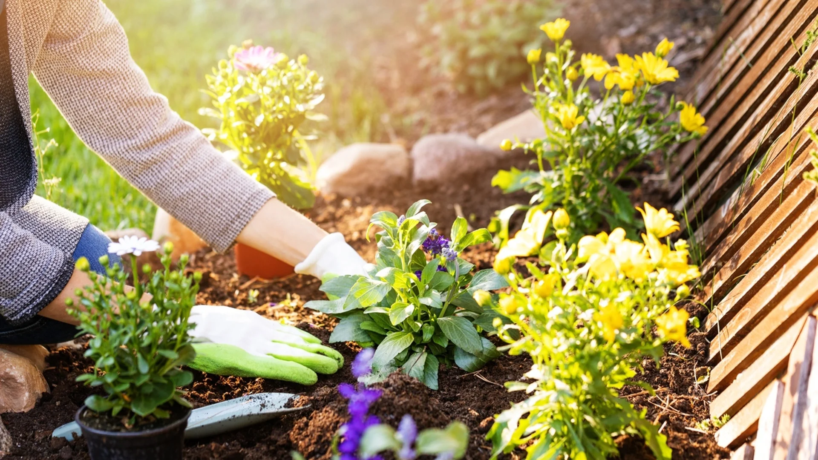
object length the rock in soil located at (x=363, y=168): 0.18 m
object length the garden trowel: 0.31 m
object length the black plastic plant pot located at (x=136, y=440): 0.11 m
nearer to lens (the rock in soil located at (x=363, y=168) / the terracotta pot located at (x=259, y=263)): the terracotta pot
